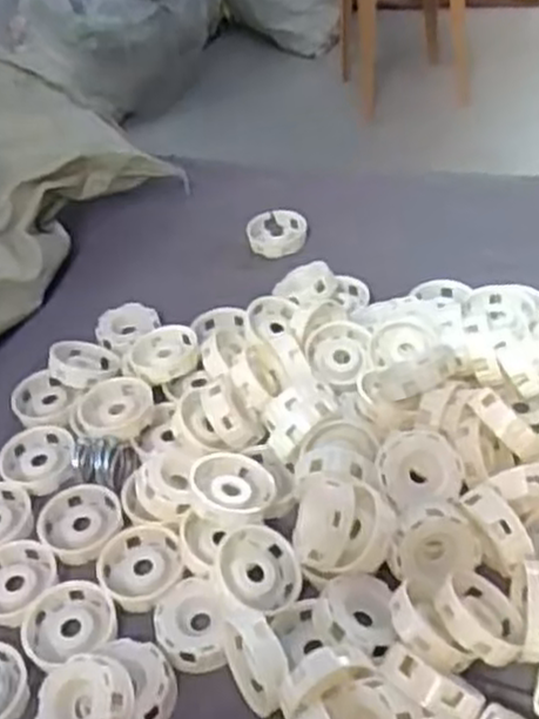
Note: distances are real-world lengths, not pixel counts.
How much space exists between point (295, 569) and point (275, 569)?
0.75 inches

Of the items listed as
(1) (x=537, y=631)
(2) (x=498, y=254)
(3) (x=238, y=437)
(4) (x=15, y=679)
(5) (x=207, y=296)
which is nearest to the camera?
(1) (x=537, y=631)

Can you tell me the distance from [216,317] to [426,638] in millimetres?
359

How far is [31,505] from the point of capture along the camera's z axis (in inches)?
25.53

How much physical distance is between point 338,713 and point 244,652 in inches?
2.78

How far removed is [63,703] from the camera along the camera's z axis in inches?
20.70

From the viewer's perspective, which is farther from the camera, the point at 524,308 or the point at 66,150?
the point at 66,150

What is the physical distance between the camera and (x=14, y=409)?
0.705m

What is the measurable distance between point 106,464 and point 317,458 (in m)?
0.165

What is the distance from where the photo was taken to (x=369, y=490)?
1.891 ft

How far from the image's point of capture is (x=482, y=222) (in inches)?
35.24

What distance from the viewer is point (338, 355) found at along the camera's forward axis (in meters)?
0.705

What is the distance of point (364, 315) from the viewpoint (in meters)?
0.753

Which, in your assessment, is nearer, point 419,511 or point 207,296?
point 419,511

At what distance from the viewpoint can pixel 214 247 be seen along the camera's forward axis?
86.6 centimetres

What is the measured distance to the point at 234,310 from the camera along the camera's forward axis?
769 millimetres

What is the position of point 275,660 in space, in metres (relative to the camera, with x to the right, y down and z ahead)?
(0.003, 0.176, 0.508)

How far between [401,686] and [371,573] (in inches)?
3.61

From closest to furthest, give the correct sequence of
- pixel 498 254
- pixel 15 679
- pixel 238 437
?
1. pixel 15 679
2. pixel 238 437
3. pixel 498 254

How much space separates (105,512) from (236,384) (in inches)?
5.47

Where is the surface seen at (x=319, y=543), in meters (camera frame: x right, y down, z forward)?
(0.032, 0.118, 0.553)

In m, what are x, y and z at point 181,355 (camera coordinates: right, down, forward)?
(-0.073, -0.004, 0.717)

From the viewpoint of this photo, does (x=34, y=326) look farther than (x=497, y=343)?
Yes
